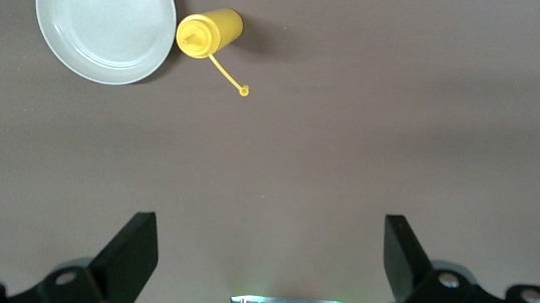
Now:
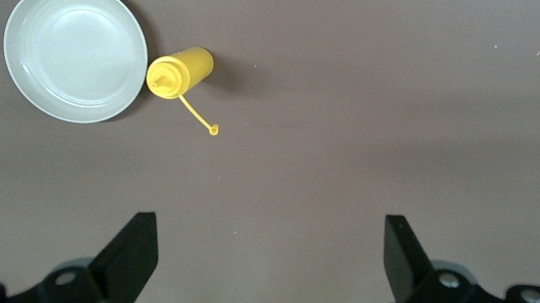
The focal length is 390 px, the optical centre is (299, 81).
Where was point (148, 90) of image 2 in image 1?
[177, 51]
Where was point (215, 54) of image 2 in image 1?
[244, 16]
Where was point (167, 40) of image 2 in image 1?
[195, 2]
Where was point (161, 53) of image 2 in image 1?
[190, 13]
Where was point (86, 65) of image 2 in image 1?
[116, 27]
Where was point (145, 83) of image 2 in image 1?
[174, 44]
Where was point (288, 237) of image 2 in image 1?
[316, 202]
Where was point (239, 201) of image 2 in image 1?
[267, 165]
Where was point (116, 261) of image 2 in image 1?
on the gripper
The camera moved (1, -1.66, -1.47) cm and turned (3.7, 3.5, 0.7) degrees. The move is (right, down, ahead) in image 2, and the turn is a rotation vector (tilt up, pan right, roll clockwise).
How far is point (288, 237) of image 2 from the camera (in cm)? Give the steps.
Same point in image 1: (316, 202)
Lens distortion: small
With the camera's turn undone = (316, 202) rotated by (-3.7, -3.5, -0.7) degrees = (294, 230)
Disparity in y = 230 - 237 = -7 px, too small to triangulate
Depth: about 61.6 cm
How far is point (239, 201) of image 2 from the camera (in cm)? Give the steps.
Same point in image 1: (267, 165)
Lens distortion: small
With the camera's turn undone = (267, 165) rotated by (-3.7, -3.5, -0.7) degrees = (243, 193)
Disparity in y = 193 - 201 = -8 px, too small to triangulate
Depth: about 60.4 cm
